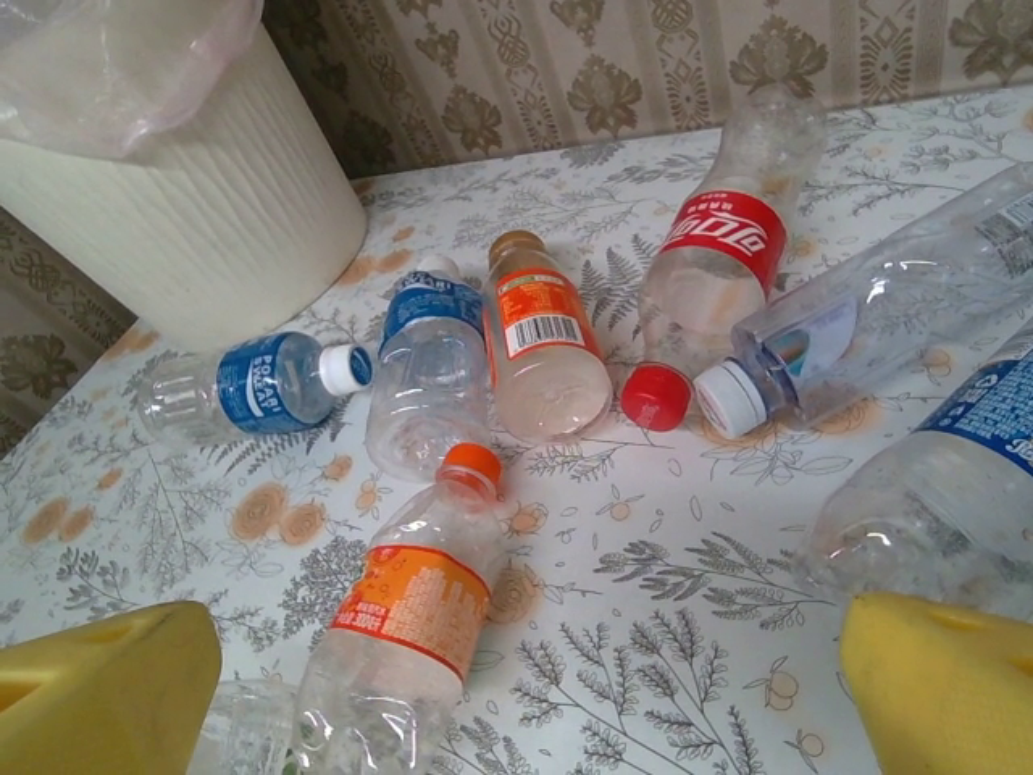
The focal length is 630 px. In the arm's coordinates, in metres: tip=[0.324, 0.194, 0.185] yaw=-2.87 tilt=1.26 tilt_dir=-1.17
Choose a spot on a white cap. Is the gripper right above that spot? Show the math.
White cap: pixel (727, 391)
Where the gripper would land: below the picture
Offset right in the picture ≈ 0.045 m
Offset up in the picture ≈ 0.149 m
Picture right, in the arm's axes = (cos(yaw), sin(yaw)) = (cos(-2.87), sin(-2.87)) = (-0.963, -0.268)
Picture up, in the arm's axes = (-sin(yaw), cos(yaw)) = (0.268, -0.963)
Move = offset right × picture right + offset up × picture up = 0.045 × (-0.963, -0.268) + 0.149 × (0.268, -0.963) = (-0.003, -0.156) m
Target = tip + move = (0.324, 0.194) + (-0.003, -0.156) = (0.321, 0.038) m
Length of the move = √((-0.003)² + (-0.156)²) = 0.156 m
Lined up (within 0.02 m)? 0.156 ≥ 0.02, so no
